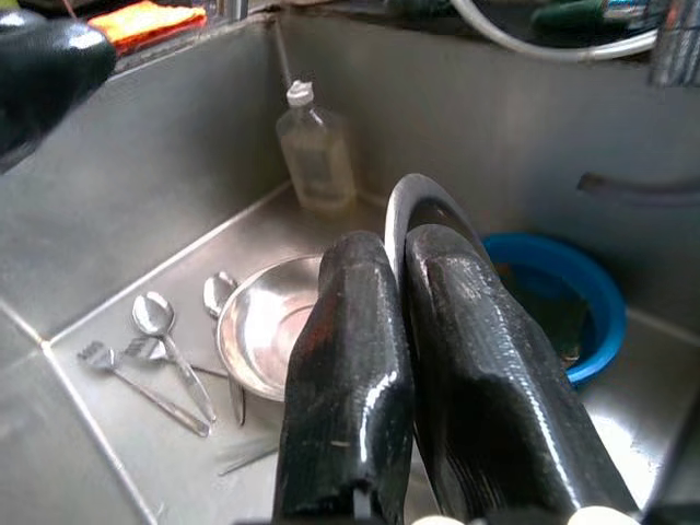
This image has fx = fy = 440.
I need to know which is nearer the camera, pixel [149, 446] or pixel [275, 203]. pixel [149, 446]
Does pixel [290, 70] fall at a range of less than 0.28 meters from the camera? no
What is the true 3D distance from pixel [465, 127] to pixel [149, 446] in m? 0.388
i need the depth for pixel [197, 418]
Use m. 0.378
